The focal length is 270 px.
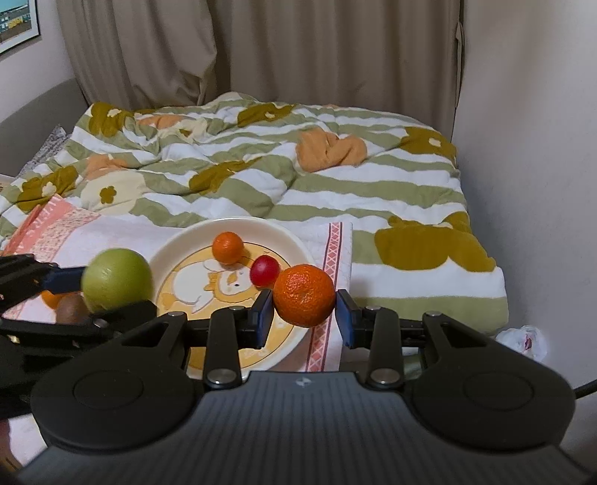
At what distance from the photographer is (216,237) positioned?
30.9 centimetres

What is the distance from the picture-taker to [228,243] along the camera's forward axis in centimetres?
29.8

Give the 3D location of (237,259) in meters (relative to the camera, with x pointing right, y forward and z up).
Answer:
(-0.072, 0.304, -0.033)

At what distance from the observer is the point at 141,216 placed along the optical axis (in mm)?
668

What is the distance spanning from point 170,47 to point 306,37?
65.5 centimetres

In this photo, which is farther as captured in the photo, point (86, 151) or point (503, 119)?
point (86, 151)

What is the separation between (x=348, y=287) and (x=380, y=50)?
3.826 ft

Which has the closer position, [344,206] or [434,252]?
[434,252]

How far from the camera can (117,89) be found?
122.2 cm

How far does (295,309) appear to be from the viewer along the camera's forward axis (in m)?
0.131

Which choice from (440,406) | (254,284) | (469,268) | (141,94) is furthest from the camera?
(141,94)

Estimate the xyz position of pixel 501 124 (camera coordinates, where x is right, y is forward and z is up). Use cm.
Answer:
(61.2, 65.1, 32.4)

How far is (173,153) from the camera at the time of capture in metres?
0.873

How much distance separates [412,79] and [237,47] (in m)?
0.836

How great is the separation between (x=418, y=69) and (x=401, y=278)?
3.593ft

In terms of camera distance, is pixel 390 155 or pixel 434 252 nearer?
pixel 434 252

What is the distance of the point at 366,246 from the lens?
1.603 feet

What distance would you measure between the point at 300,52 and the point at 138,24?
85.8 centimetres

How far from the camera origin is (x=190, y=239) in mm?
321

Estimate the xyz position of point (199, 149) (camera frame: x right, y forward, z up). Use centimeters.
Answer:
(-36.0, 90.2, 28.1)

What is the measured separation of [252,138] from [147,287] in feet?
2.744

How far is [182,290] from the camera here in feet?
0.950

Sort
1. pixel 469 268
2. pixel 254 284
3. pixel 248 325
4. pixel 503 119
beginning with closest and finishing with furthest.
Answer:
pixel 248 325
pixel 254 284
pixel 469 268
pixel 503 119
